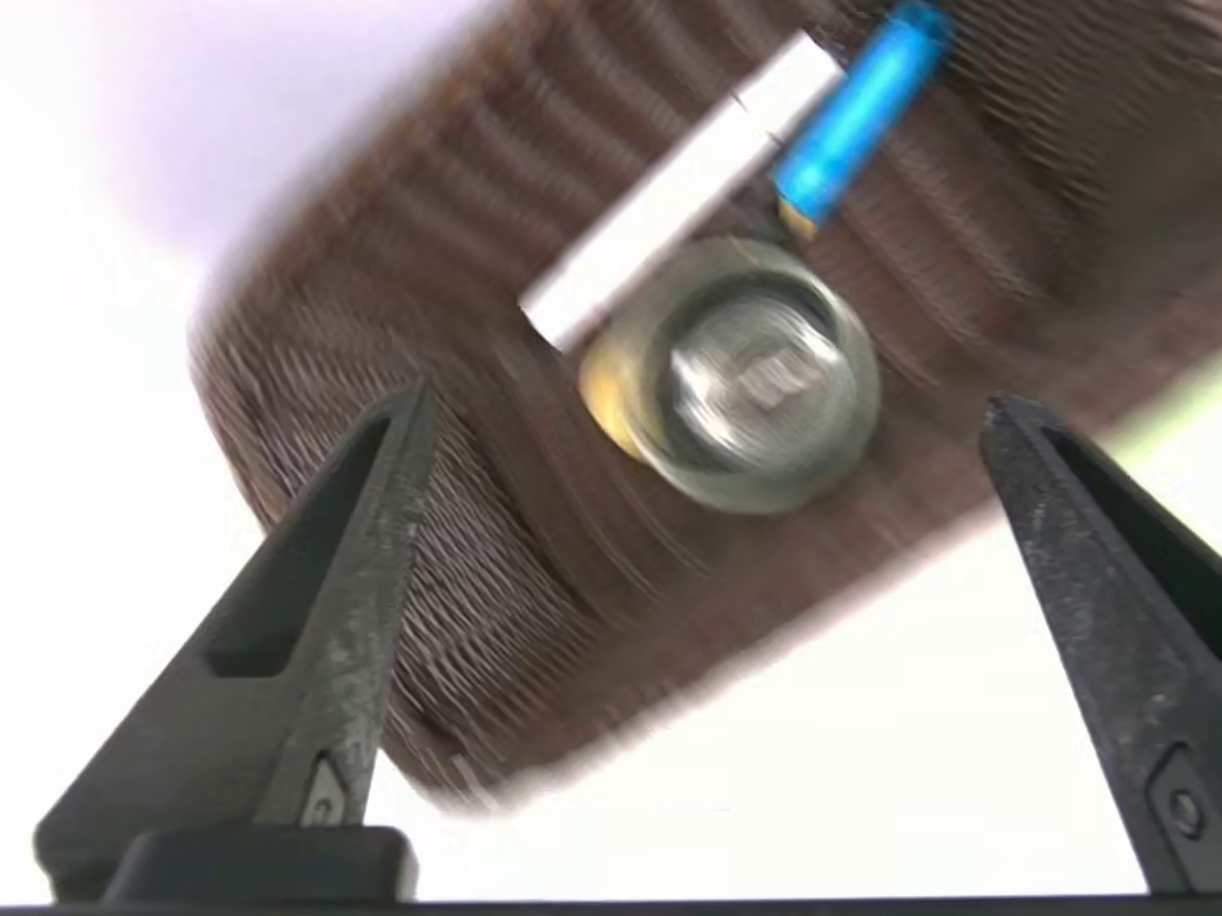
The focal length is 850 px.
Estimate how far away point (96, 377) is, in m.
0.351
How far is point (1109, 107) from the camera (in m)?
0.228
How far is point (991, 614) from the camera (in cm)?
29.1
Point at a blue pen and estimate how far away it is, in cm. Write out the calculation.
Pixel: (831, 151)
Edges: (832, 95), (886, 134)
Apparent size = √((886 - 832)² + (134 - 95)²) = 67 px
True size ≈ 2.4 cm
Depth = focal length · true size / apparent size = 850 · 2.4 / 67 = 30.4 cm
